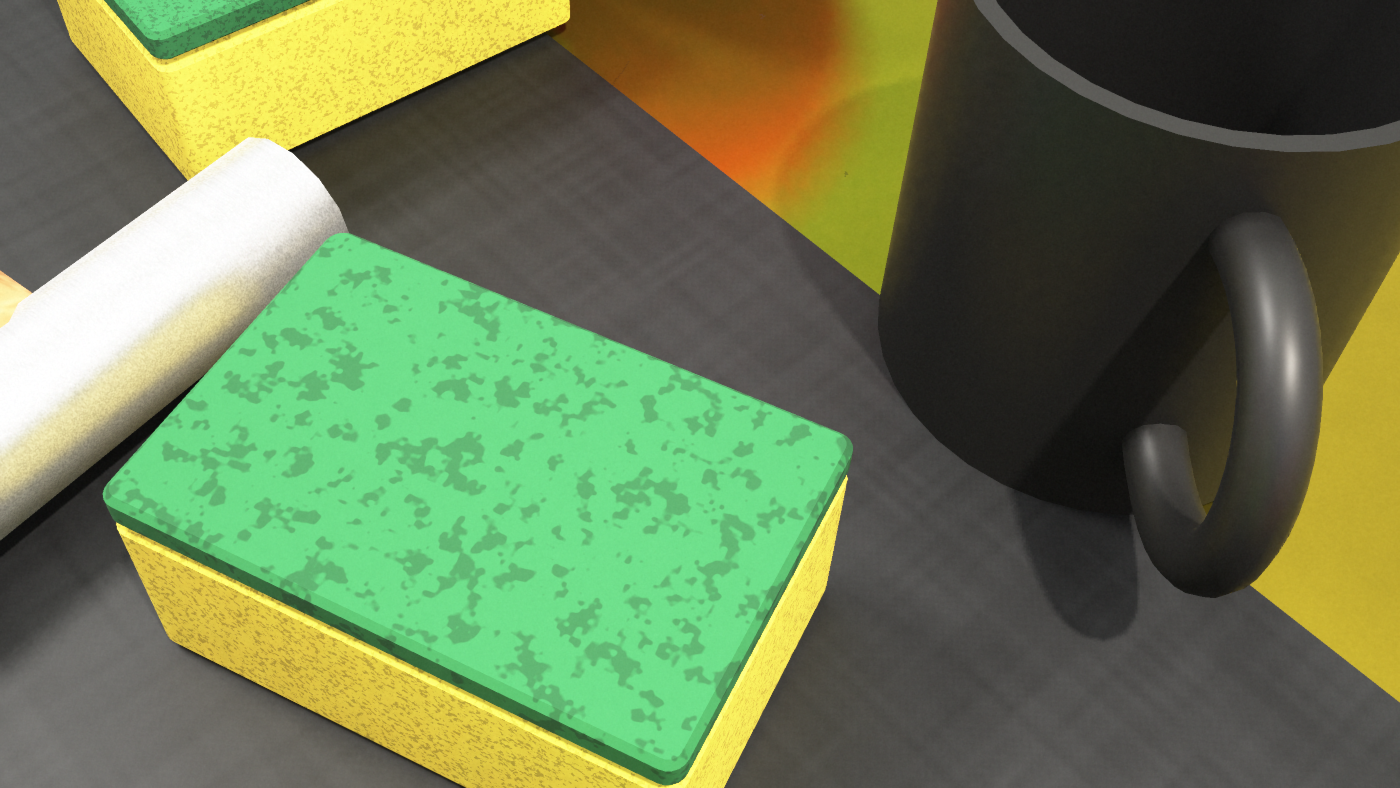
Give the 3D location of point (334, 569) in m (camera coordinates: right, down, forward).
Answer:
(-0.046, 0.022, 0.197)

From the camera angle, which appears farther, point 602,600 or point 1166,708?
point 1166,708

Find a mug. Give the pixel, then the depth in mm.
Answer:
[1129, 246], 208 mm

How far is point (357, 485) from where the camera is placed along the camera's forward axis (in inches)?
8.07

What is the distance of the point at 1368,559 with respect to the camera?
0.831ft

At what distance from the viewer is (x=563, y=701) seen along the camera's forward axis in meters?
0.187

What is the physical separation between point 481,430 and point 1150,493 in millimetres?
98

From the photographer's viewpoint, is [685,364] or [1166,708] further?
[685,364]

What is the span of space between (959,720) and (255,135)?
6.52 inches

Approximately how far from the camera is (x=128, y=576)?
0.787 ft

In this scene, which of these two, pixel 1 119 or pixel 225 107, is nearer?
pixel 225 107

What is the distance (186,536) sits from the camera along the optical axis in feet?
0.655

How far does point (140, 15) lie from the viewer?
26.4 cm

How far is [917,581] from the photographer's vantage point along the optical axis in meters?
0.245

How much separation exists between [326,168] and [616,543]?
0.423 ft

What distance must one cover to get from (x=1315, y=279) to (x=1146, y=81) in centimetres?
7.5

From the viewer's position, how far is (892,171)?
0.305 meters

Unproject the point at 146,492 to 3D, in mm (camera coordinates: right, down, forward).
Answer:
(-72, 13, 203)
